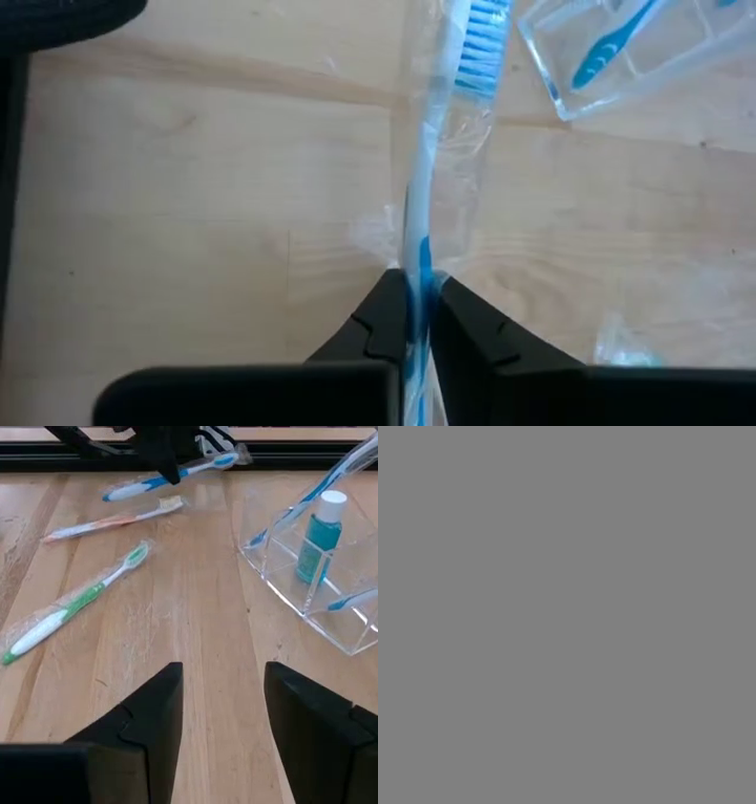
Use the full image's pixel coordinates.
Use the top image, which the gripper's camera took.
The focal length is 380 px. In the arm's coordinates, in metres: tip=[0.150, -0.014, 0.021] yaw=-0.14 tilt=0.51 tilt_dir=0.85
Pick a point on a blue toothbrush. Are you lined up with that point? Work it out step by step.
Blue toothbrush: at (421, 180)
Where the gripper would land: (375, 273)
Offset right in the picture ≈ 0.018 m
Offset up in the picture ≈ 0.037 m
Picture right, in the arm's axes = (cos(yaw), sin(yaw)) = (cos(-0.14), sin(-0.14)) = (0.990, -0.140)
Picture up, in the arm's axes = (-sin(yaw), cos(yaw)) = (0.140, 0.990)
Move = offset right × picture right + offset up × picture up = 0.018 × (0.990, -0.140) + 0.037 × (0.140, 0.990) = (0.023, 0.034) m
New position = tip + move = (0.150, -0.014) + (0.023, 0.034) = (0.173, 0.020) m
Distance to move = √(0.023² + 0.034²) = 0.041 m
Lined up (within 0.02 m)? 0.041 ≥ 0.02, so no
